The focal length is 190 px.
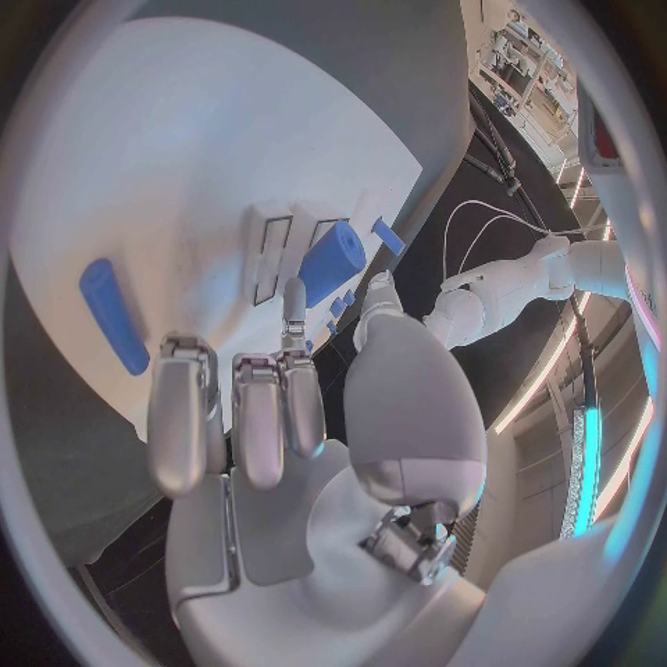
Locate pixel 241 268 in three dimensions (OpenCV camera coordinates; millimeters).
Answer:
(-53, -32, 107)

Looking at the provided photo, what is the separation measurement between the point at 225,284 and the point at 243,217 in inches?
1.43

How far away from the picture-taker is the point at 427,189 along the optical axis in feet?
1.069

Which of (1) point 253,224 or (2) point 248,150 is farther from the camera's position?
(1) point 253,224

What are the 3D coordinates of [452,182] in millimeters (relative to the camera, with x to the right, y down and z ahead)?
(432, -413, 479)

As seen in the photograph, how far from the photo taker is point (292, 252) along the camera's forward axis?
11.5 centimetres

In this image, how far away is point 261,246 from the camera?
0.307ft

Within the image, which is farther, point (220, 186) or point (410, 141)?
point (410, 141)

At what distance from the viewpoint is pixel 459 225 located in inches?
20.50

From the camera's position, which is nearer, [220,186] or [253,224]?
[220,186]

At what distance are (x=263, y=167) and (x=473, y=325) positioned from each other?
0.353 metres

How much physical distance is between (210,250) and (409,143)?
0.692 feet

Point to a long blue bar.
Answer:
(110, 314)

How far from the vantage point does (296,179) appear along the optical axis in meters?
0.094

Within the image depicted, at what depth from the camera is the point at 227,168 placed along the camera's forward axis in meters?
0.061

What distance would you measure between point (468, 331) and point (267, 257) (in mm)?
338

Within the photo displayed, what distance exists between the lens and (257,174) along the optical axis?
7.4cm

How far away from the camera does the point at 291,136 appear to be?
72mm
